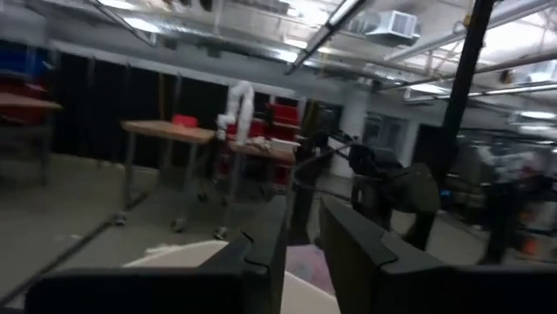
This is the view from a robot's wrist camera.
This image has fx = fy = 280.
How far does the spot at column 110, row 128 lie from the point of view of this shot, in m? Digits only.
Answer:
4.327
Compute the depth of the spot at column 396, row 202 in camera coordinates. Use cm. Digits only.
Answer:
46.1
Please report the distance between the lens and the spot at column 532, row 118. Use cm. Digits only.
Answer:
470.1
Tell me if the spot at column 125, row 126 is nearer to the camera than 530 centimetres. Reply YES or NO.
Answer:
YES
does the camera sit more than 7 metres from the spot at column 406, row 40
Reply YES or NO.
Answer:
NO
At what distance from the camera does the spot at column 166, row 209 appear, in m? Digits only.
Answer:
3.301
